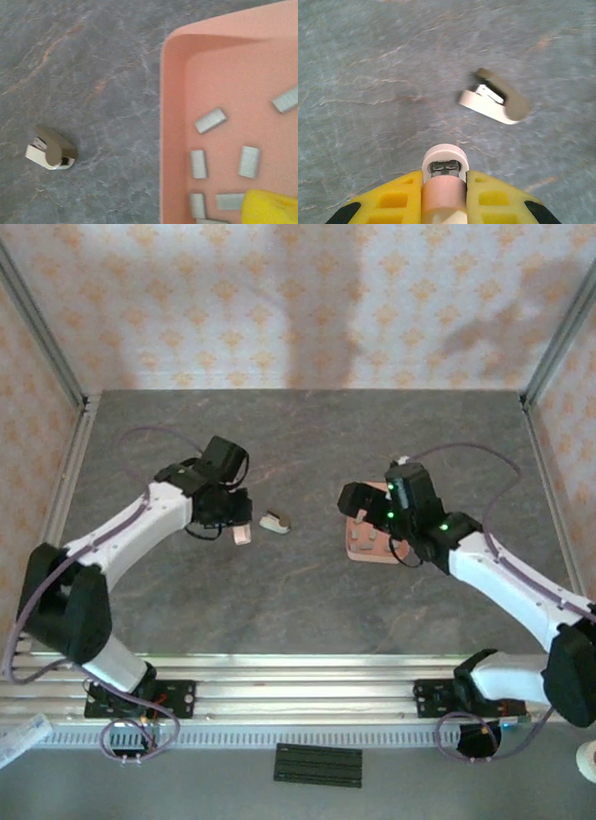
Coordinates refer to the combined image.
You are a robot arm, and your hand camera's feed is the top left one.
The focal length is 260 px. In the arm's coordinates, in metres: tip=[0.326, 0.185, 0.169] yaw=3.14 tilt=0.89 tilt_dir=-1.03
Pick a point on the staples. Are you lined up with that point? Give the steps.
Staples: pixel (249, 162)
Going straight down, the gripper lands at: (214, 187)
Offset right in the picture: about 0.030 m
Offset up in the picture: about 0.019 m
Picture right, in the arm's axes = (cos(yaw), sin(yaw)) = (cos(3.14), sin(3.14)) = (-1.000, 0.002)
Picture up, in the arm's axes = (-sin(yaw), cos(yaw)) = (-0.002, -1.000)
Move = offset right * picture right + offset up * picture up = 0.030 * (-1.000, 0.002) + 0.019 * (-0.002, -1.000) = (-0.030, -0.019) m
Goal = tip + move = (0.326, 0.185) + (-0.030, -0.019) = (0.296, 0.166) m
Length of the move = sqrt((-0.030)^2 + (-0.019)^2) = 0.036 m
Lined up (within 0.02 m)? 0.036 >= 0.02, so no
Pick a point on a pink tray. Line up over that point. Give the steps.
Pink tray: pixel (170, 146)
Going straight down, the gripper lands at: (214, 187)
Offset right in the picture: about -0.025 m
Offset up in the picture: about 0.033 m
Picture right, in the arm's axes = (cos(yaw), sin(yaw)) = (cos(3.14), sin(3.14)) = (-1.000, 0.002)
Picture up, in the arm's axes = (-sin(yaw), cos(yaw)) = (-0.002, -1.000)
Move = offset right * picture right + offset up * picture up = -0.025 * (-1.000, 0.002) + 0.033 * (-0.002, -1.000) = (0.025, -0.033) m
Goal = tip + move = (0.326, 0.185) + (0.025, -0.033) = (0.351, 0.152) m
Length of the move = sqrt(0.025^2 + (-0.033)^2) = 0.041 m
Lined up already (within 0.02 m)? 0.041 >= 0.02, so no
